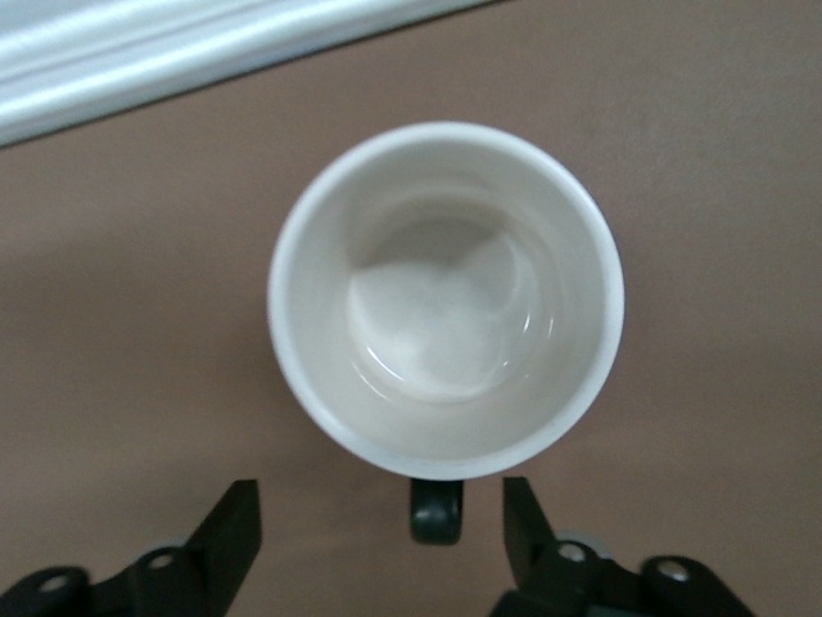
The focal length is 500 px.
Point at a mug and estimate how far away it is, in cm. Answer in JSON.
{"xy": [446, 296], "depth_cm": 20.4}
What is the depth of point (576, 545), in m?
0.109
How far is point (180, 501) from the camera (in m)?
0.219
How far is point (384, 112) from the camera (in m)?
0.213
